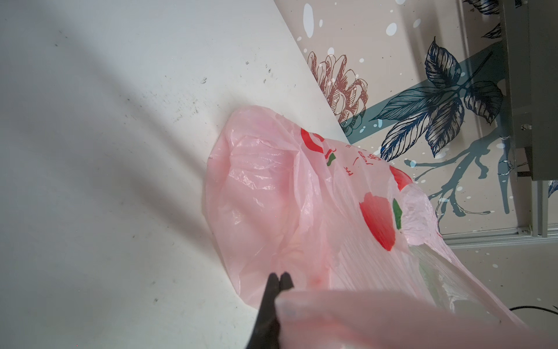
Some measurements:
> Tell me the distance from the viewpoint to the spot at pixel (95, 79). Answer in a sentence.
The distance between the lens and the spot at pixel (95, 79) is 14.8 centimeters.
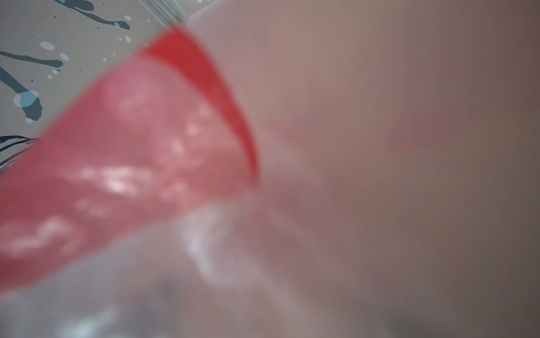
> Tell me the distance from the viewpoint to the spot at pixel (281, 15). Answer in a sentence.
The distance between the lens and the spot at pixel (281, 15) is 25.7 centimeters.
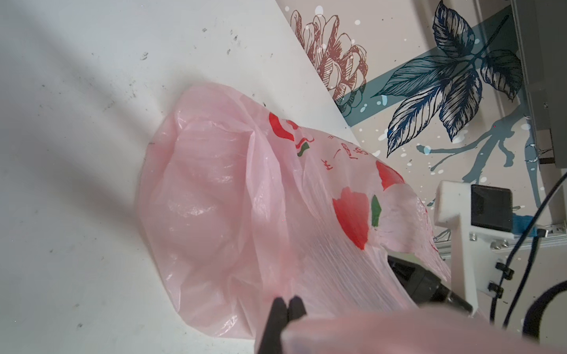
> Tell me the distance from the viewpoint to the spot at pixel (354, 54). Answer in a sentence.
The distance between the lens and the spot at pixel (354, 54) is 58.8 centimeters.
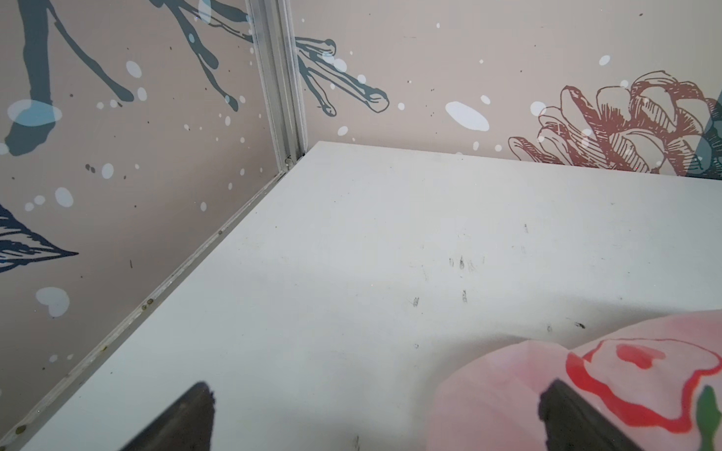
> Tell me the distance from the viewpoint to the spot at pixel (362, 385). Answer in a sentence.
The distance between the lens and the spot at pixel (362, 385) is 22.2 centimeters.
